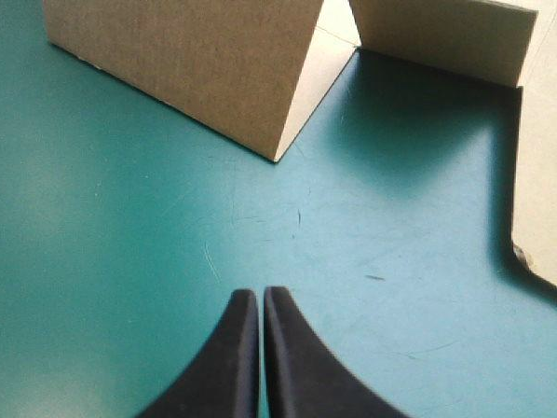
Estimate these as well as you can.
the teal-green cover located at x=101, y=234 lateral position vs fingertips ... 8.5 cm left.
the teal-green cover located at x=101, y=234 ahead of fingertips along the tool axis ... 13.0 cm.
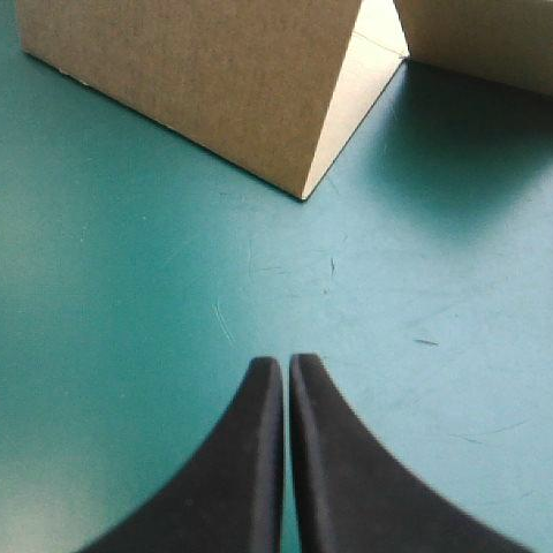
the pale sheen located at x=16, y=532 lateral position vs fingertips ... 9.7 cm left.
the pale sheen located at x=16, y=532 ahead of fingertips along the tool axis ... 6.0 cm.
